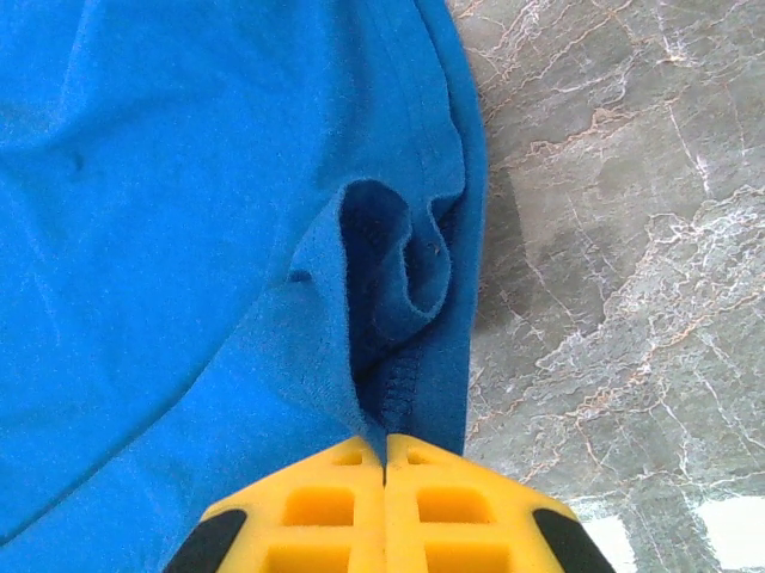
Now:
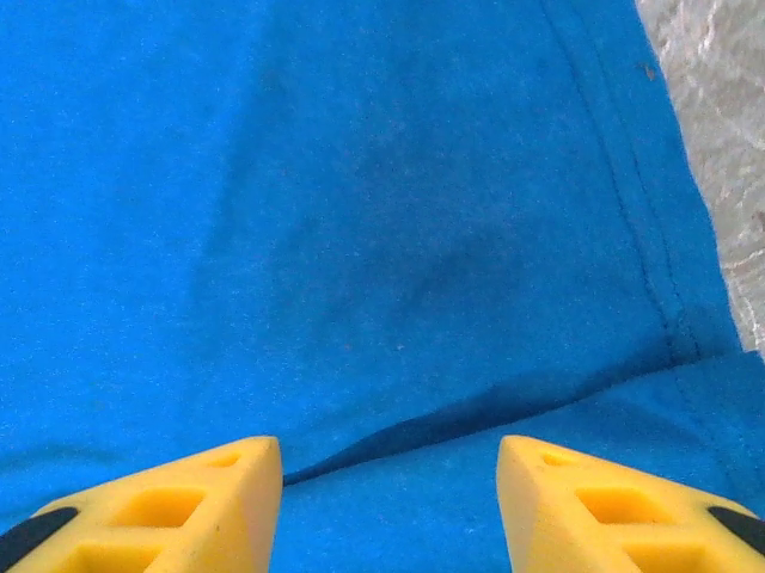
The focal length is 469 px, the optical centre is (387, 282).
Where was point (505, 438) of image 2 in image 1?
on the gripper
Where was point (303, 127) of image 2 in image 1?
hidden
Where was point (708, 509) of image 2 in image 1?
on the gripper
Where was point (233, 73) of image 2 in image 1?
hidden
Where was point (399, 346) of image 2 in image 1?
hidden
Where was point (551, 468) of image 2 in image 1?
on the gripper
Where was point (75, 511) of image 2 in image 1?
on the gripper
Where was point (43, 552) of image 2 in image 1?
on the gripper
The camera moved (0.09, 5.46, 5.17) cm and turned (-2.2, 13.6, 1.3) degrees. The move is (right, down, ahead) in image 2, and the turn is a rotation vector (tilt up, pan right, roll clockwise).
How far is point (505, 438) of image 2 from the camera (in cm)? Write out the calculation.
Match in image 1: it moves with the camera, so can't triangulate
Depth by eye ≈ 8.8 cm
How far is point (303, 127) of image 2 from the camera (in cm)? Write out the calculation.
Match in image 1: hidden, so can't triangulate
Depth by eye ≈ 13.7 cm
